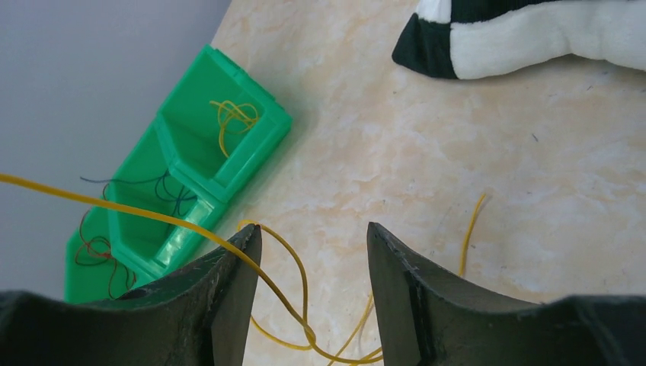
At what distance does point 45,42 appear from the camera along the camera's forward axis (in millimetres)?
506

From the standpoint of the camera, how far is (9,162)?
19.66 inches

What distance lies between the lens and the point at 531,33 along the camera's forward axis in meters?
0.203

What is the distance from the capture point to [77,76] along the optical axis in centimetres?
54.0

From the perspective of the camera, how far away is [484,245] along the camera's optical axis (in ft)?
0.711

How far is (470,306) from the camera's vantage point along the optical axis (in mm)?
61

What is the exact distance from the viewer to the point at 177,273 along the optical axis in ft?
0.296

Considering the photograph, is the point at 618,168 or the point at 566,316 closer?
the point at 566,316

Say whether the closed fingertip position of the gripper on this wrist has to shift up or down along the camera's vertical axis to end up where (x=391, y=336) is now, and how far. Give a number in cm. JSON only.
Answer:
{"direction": "down", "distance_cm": 2.7}

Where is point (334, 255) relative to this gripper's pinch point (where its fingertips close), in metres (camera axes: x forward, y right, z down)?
(0.137, 0.014, 0.040)

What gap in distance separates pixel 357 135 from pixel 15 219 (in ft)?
1.858

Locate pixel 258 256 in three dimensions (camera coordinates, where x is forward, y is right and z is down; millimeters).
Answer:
(139, -27, 30)

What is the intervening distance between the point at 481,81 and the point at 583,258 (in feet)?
0.484

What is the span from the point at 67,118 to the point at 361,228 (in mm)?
547

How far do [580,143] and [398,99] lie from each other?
5.78 inches

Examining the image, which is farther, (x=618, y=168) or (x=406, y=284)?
(x=618, y=168)

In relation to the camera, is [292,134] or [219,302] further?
[292,134]

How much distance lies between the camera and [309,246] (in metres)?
0.306

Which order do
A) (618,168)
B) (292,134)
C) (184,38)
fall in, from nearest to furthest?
(618,168)
(292,134)
(184,38)

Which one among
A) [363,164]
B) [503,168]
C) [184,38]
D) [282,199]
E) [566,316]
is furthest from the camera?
[184,38]

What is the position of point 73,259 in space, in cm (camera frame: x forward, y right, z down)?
(45.4, -34.8, 10.3)

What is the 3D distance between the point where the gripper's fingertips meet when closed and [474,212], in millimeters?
135

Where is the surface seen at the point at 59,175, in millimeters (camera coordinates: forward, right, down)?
(544, -442, -16)

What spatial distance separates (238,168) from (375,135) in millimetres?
151

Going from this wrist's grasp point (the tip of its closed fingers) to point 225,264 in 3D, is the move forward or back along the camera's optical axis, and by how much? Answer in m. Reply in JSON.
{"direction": "back", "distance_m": 0.054}

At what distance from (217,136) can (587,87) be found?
0.405m

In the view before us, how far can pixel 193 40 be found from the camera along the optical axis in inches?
26.10
